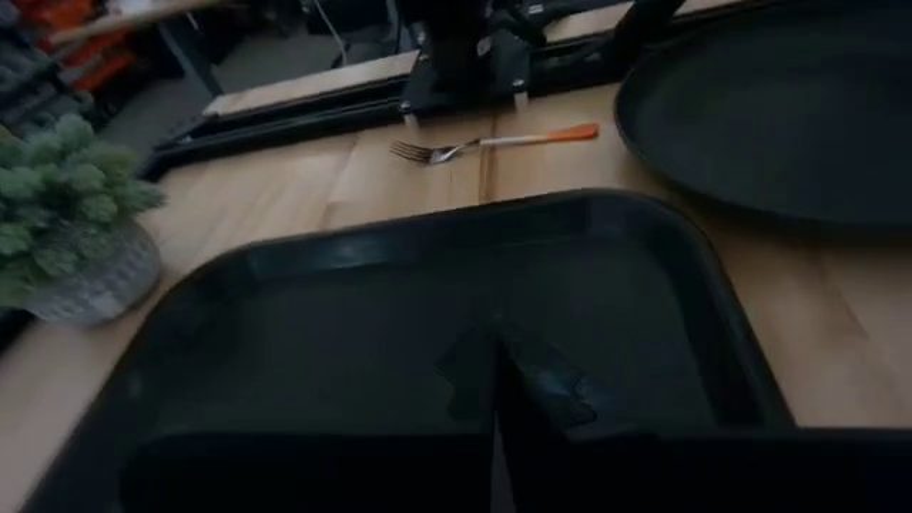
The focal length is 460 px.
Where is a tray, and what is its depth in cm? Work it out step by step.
Location: (308, 375)
Edges: (78, 426), (743, 314)
Span in the image = sqrt((743 - 78)^2 + (426 - 314)^2) = 674 px
Real span ≈ 36.1 cm
Distance from the camera = focal length * real span / span in the image = 460 * 36.1 / 674 = 24.6 cm
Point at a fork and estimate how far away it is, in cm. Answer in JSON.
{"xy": [425, 156], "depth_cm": 41.4}
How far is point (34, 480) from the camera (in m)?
0.273
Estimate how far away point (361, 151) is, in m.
0.456
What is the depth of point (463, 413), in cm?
6.2
